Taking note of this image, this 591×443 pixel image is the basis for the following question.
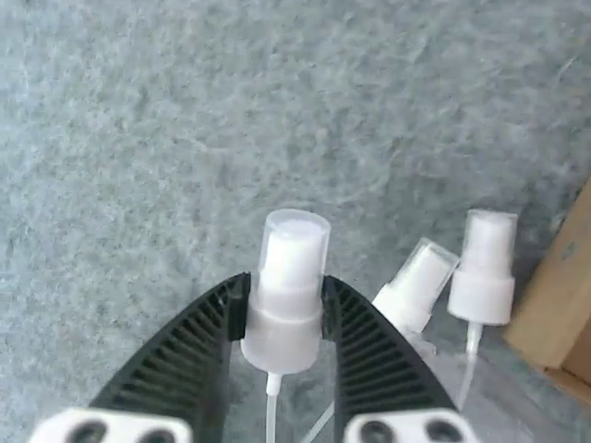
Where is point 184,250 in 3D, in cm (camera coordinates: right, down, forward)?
(-5.9, 1.4, 20.7)

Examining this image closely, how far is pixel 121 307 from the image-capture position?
0.694ft

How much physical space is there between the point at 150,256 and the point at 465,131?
162 millimetres

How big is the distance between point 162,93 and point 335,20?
96 mm

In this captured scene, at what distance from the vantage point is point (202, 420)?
0.080 meters

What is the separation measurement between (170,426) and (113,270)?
0.515 feet

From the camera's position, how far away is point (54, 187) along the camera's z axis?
22.7 cm

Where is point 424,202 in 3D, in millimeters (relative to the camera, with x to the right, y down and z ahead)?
(54, -9, 186)

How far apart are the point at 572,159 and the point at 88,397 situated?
0.828 ft

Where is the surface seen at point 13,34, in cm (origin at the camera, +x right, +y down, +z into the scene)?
(-17.2, -11.2, 24.5)

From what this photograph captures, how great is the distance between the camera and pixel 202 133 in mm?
212

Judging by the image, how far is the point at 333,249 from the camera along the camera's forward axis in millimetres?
192

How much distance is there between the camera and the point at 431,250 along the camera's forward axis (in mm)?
180

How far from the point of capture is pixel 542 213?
0.176 meters

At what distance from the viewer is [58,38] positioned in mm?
238

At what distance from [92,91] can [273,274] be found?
0.177 metres

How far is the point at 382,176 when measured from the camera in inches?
7.51
